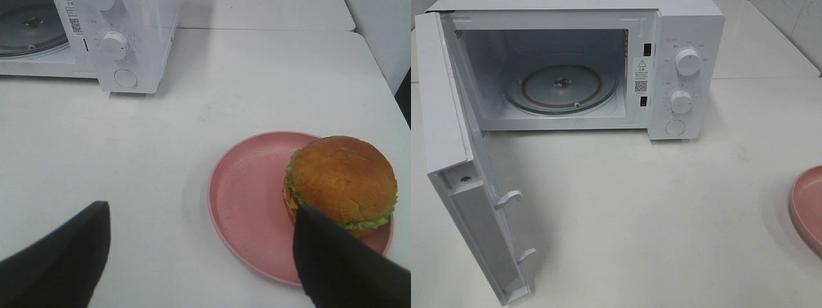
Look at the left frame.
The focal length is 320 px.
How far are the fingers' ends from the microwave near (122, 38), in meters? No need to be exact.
0.39 meters.
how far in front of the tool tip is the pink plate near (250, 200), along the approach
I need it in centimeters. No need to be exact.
23 centimeters.
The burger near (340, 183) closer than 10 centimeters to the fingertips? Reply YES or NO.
NO.
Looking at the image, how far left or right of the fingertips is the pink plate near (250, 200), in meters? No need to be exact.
0.06 meters to the right.
